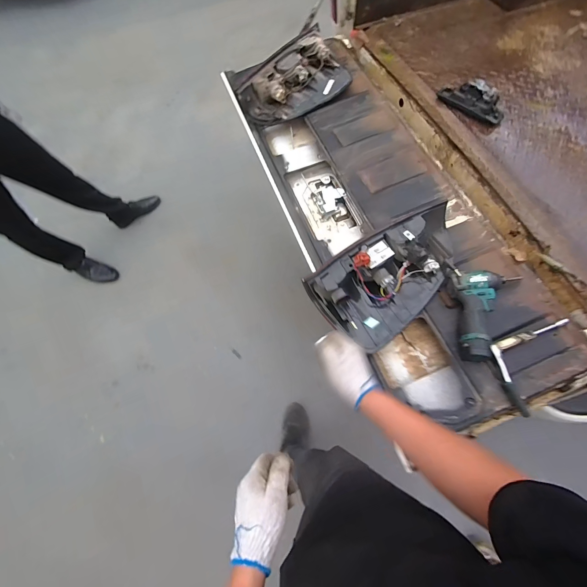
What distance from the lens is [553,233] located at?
760mm

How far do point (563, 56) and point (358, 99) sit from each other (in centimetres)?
73.9

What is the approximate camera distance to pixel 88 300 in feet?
5.426

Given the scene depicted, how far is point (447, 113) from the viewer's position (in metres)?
0.934

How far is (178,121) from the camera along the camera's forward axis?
92.77 inches

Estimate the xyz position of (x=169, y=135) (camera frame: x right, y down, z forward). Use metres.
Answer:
(-0.928, -1.198, 2.311)

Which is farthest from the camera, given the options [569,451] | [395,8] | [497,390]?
[569,451]

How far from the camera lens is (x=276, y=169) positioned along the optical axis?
94.9cm

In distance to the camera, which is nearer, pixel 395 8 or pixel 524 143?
pixel 524 143

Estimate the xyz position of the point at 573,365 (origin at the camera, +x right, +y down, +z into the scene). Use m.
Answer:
(0.593, 0.151, 0.651)

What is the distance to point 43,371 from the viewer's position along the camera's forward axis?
5.615ft

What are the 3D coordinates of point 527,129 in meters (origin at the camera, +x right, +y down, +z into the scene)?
(0.707, -0.495, 0.891)

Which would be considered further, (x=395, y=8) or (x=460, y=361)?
(x=395, y=8)

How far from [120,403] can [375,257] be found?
131.2 centimetres

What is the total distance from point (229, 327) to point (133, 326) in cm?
43.5

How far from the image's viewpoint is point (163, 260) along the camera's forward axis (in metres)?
1.810

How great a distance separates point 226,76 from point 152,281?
1074mm

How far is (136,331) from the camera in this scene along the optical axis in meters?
1.457

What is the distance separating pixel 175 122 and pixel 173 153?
0.278 m

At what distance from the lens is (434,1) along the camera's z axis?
1.158 m

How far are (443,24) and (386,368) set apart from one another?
131.4cm

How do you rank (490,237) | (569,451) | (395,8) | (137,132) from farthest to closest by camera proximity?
(137,132), (569,451), (395,8), (490,237)

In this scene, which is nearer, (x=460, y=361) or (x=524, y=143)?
(x=460, y=361)
